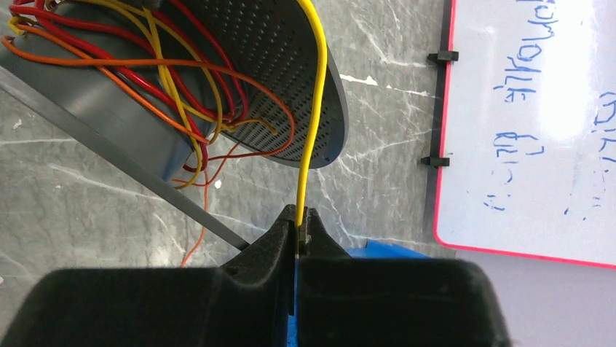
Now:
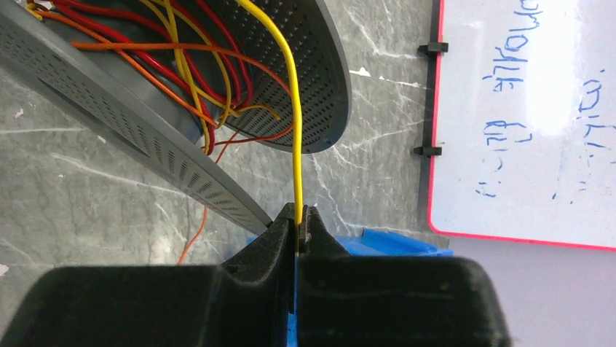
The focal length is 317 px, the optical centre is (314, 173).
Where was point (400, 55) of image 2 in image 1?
[409, 63]
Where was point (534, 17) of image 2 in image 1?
[549, 26]
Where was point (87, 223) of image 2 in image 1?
[83, 234]
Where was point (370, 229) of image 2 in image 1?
[374, 240]
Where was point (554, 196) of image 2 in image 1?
[566, 211]
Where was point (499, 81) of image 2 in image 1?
[510, 91]
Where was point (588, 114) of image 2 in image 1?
[604, 127]
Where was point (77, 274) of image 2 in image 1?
on the gripper
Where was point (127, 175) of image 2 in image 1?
[125, 186]
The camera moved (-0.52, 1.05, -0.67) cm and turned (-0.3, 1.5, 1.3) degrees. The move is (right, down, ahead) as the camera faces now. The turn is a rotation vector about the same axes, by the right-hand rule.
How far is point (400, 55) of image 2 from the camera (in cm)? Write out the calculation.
Same point in image 1: (409, 63)
Lens distortion: small
Corrected for the turn = (409, 63) rotated by (0.3, -1.5, -1.3) degrees = (398, 60)
Disparity in y = 60 - 55 = 5 px, too small to triangulate
Estimated depth ≈ 45.0 cm
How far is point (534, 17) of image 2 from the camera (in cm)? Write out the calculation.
Same point in image 1: (549, 26)
Lens distortion: small
Corrected for the turn = (549, 26) rotated by (0.3, -1.5, -1.3) degrees = (534, 22)
Disparity in y = 22 - 17 = 5 px, too small to triangulate
Estimated depth ≈ 43.2 cm
